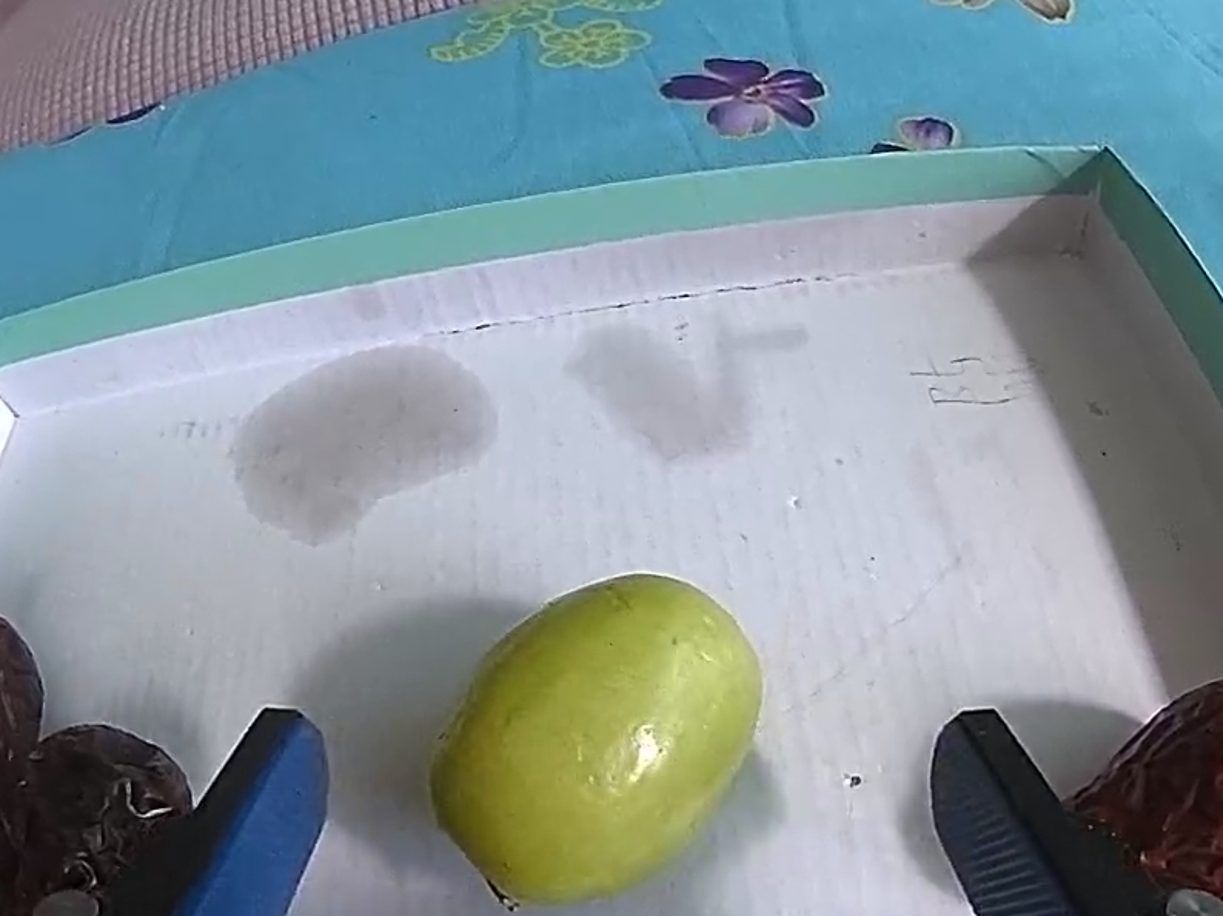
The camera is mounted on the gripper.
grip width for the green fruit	48 millimetres
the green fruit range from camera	113 millimetres
